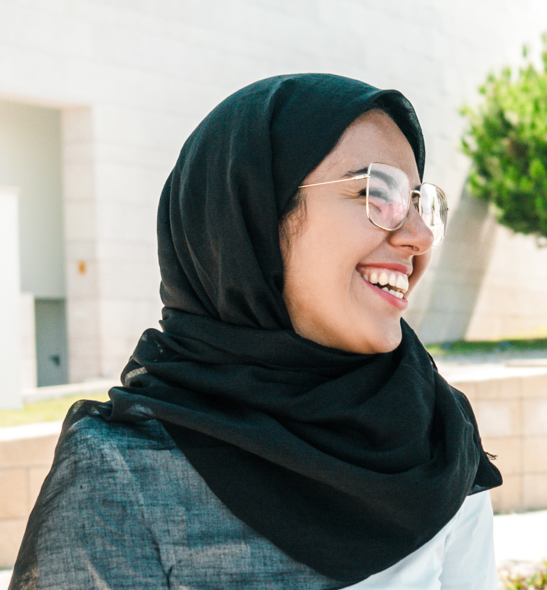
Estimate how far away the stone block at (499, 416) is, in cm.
542.6
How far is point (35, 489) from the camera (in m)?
4.090
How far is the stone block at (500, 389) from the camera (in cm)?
543.0
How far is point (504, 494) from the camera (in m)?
5.430
